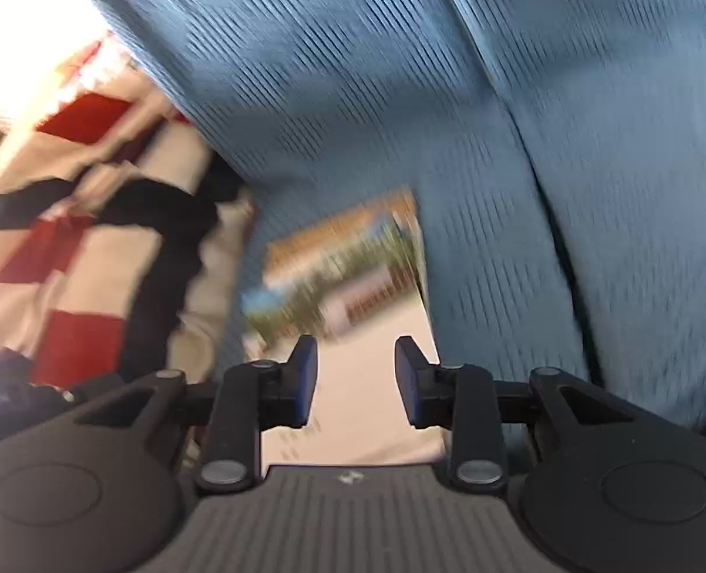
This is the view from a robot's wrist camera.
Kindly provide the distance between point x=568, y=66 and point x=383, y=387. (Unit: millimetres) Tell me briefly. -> Straight line: 380 mm.
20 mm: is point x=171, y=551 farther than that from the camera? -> yes
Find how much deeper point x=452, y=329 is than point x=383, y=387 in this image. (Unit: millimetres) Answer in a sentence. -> Point x=452, y=329 is farther by 53 mm.
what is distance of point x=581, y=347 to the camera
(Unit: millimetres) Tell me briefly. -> About 283 mm from the camera.
